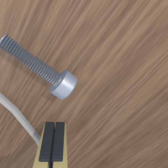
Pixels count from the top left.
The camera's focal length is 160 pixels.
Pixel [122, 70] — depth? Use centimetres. Depth: 9.6 cm.
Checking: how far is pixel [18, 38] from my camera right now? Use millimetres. 83 mm or so.
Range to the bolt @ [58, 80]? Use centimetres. I'd say 8.5 cm.
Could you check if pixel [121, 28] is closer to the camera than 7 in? yes
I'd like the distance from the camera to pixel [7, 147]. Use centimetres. That's 12.8 cm.
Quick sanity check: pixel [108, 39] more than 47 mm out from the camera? yes
